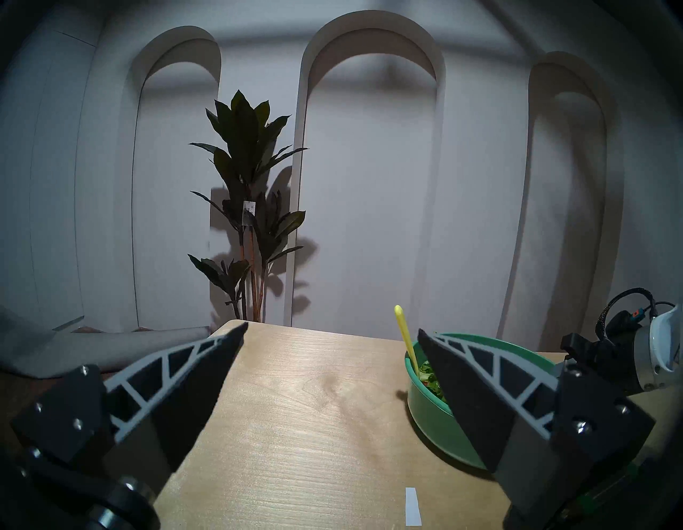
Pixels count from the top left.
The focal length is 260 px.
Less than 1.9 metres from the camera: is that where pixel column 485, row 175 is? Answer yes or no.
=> yes
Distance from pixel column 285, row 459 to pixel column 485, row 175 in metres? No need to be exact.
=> 1.5 metres
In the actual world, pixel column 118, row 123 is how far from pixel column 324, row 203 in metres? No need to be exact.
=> 1.6 metres
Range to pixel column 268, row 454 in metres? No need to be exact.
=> 0.3 metres
